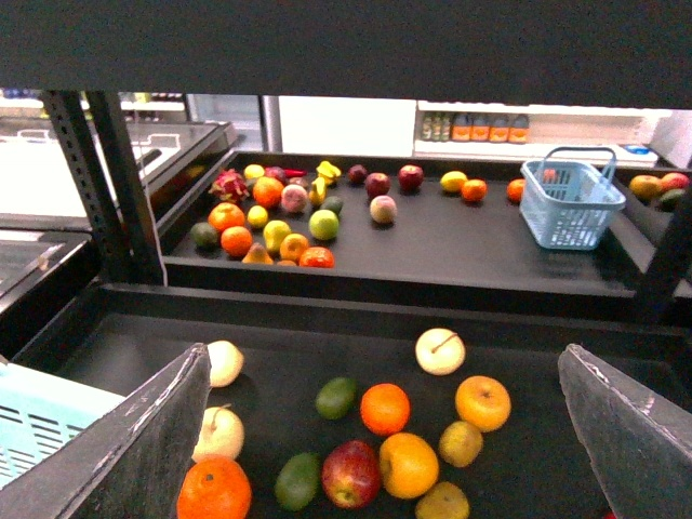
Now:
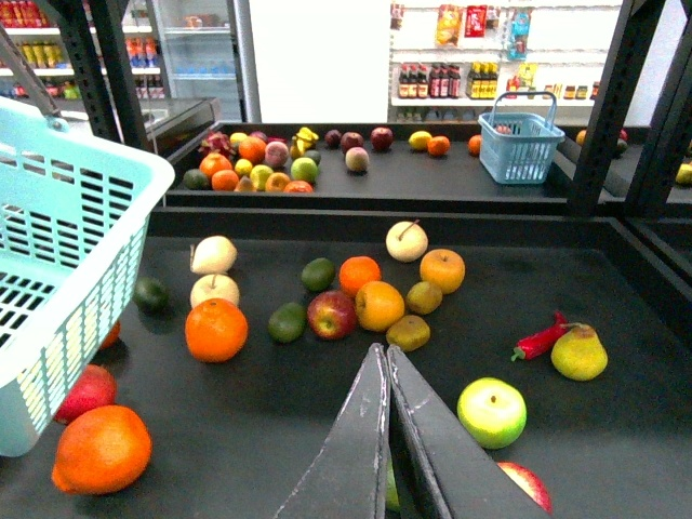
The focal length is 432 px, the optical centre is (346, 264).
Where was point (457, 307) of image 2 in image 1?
[501, 454]
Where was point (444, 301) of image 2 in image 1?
[486, 445]
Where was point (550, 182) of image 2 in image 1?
[604, 249]
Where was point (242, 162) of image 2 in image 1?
[256, 211]
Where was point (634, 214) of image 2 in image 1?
out of view
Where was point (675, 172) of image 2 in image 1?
out of view
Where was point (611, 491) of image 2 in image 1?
out of view
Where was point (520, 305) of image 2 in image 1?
[576, 455]
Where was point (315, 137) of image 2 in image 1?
[336, 174]
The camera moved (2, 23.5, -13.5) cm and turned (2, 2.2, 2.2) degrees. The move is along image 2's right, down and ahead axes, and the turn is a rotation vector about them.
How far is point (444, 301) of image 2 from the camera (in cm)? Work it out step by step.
Match in image 1: (486, 445)
Lens distortion: small
Without the rotation = (486, 445) rotated by (-2, -2.2, -2.2) degrees = (477, 455)
Disparity in y = 455 - 301 = 154 px
Pixels from centre = 455 - 264 = 191 px
Depth = (focal length * move down - pixels from centre * move ahead) / disparity = (432 * 23.5 - 191 * (-13.5)) / 154 = (10152 - (-2578.5)) / 154 = 12730.5 / 154 = 82.7 cm
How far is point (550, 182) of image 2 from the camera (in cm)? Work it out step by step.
Match in image 1: (604, 249)
Lens distortion: small
Without the rotation = (604, 249) rotated by (-2, -2.2, -2.2) degrees = (581, 255)
Disparity in y = 255 - 182 = 73 px
Pixels from centre = 255 - 264 = -9 px
Depth = (focal length * move down - pixels from centre * move ahead) / disparity = (432 * 23.5 - (-9) * (-13.5)) / 73 = (10152 - 121.5) / 73 = 10030.5 / 73 = 137.4 cm
